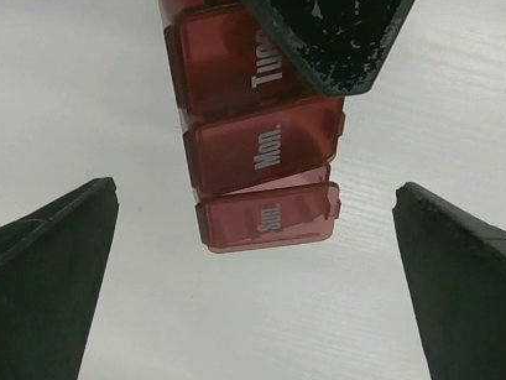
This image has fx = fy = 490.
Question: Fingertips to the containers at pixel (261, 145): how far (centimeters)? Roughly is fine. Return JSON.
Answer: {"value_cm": 4}

